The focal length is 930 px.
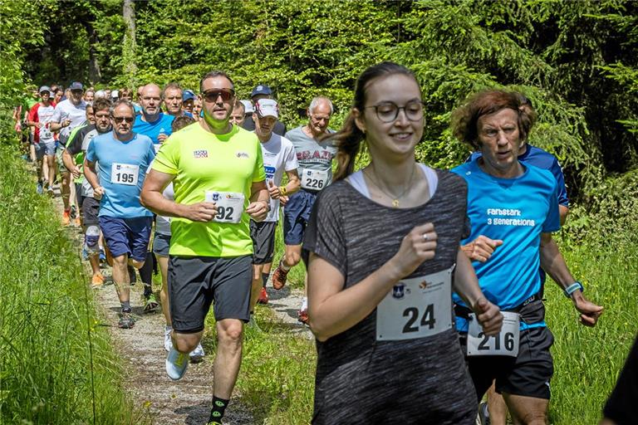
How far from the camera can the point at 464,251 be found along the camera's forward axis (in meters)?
3.92

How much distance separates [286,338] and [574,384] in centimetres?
302

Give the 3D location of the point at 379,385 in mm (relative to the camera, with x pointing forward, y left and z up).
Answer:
(2945, -192, -551)

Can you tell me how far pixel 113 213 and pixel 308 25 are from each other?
15.5m

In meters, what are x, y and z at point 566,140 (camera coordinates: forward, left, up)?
(10.89, -2.91, 0.85)

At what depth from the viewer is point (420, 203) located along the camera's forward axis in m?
2.98

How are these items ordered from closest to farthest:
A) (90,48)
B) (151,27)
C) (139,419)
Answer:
(139,419)
(151,27)
(90,48)

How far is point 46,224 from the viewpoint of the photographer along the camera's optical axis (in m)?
11.1

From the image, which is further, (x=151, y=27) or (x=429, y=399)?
(x=151, y=27)

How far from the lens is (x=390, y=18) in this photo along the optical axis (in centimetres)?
2278

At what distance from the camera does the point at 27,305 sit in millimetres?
5828

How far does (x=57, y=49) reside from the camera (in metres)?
50.0

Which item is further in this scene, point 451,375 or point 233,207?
point 233,207

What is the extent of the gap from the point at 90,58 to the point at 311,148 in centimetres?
3607

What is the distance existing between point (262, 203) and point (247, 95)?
18.3 metres

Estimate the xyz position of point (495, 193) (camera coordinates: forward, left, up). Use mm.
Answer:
(4348, -830, 88)

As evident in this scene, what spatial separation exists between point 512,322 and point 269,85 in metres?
20.2

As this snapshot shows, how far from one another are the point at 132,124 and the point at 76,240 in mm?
4341

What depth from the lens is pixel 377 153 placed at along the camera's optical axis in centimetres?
305

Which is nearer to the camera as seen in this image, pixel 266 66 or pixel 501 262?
pixel 501 262

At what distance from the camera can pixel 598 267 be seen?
848cm

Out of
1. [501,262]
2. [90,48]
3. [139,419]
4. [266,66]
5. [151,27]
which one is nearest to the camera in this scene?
[501,262]

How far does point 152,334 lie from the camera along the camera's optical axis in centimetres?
855
